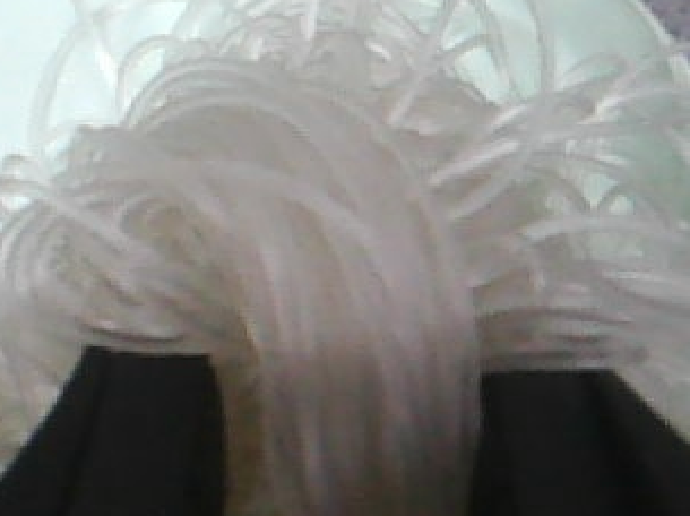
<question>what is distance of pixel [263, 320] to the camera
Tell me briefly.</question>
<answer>The camera is separated from pixel [263, 320] by 114 mm.</answer>
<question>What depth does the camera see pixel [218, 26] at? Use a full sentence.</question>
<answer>The estimated depth of pixel [218, 26] from the camera is 195 mm.</answer>
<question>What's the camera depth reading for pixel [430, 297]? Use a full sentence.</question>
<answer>As far as I can tell, pixel [430, 297] is 115 mm from the camera.</answer>
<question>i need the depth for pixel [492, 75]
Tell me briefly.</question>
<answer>The camera depth at pixel [492, 75] is 189 mm.</answer>
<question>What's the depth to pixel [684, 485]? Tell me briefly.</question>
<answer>The camera depth at pixel [684, 485] is 90 mm.</answer>
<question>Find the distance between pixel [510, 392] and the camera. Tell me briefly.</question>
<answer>Pixel [510, 392] lies at roughly 108 mm from the camera.</answer>
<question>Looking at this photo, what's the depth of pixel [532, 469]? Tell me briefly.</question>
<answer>The camera sees pixel [532, 469] at a depth of 98 mm.</answer>
